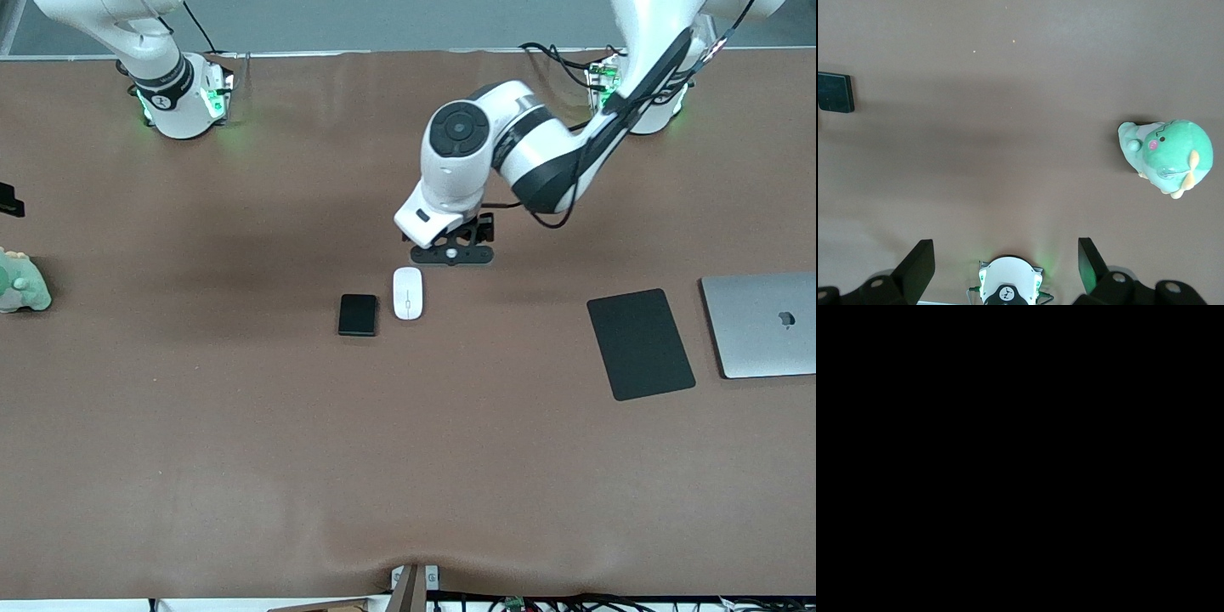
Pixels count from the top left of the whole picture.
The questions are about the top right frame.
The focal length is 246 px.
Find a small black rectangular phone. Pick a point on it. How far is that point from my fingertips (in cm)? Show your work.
Where the fingertips would meet: pixel (1006, 242), depth: about 16.4 cm
Small black rectangular phone: pixel (834, 92), depth: about 53.7 cm
Ahead = object depth - fingertip depth = 53.7 - 16.4 = 37.3 cm
Right of the fingertips: about -40.4 cm
Down from the fingertips: about -19.4 cm
Distance = sqrt(ahead^2 + right^2 + down^2) = sqrt(37.3^2 + (-40.4)^2 + (-19.4)^2) = 58.3 cm
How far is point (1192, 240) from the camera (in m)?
0.648
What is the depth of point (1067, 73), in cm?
50.7
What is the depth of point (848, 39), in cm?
50.7
